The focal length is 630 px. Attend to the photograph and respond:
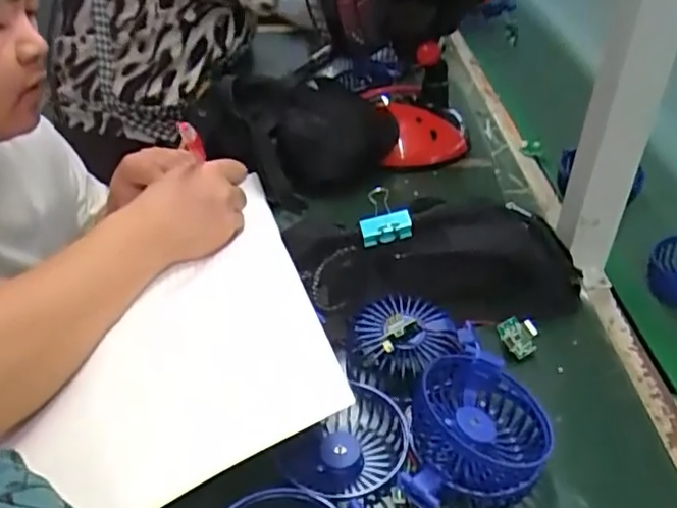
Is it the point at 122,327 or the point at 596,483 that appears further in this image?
the point at 122,327

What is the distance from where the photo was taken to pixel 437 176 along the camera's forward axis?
70.7 centimetres

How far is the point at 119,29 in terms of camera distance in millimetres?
956

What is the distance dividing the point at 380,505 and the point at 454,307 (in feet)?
0.661

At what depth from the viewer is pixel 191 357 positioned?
1.817ft

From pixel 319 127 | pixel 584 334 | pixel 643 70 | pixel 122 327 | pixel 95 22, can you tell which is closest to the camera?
pixel 643 70

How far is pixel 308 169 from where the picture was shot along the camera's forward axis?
2.644 ft

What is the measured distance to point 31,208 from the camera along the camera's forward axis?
75.8 centimetres

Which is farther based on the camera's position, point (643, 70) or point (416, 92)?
point (416, 92)

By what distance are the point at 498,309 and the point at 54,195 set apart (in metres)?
0.567

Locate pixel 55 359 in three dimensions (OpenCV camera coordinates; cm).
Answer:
(-20.8, 7.8, 46.5)

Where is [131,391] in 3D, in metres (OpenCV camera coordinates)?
(-0.179, 0.118, 0.544)

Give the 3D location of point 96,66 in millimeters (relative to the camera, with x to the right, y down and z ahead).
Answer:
(-367, -284, 957)

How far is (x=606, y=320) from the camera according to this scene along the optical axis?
53.3 cm

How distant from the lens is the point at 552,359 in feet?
1.626

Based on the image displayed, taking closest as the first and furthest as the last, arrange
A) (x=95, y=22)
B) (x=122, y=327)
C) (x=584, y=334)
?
(x=584, y=334) < (x=122, y=327) < (x=95, y=22)

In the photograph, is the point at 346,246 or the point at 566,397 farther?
the point at 346,246

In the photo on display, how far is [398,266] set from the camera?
53.0 cm

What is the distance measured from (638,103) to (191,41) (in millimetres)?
688

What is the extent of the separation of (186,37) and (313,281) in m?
0.601

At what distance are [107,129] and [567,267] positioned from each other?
740 millimetres

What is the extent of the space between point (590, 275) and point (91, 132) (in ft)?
2.576

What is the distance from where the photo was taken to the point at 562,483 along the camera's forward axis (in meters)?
0.411
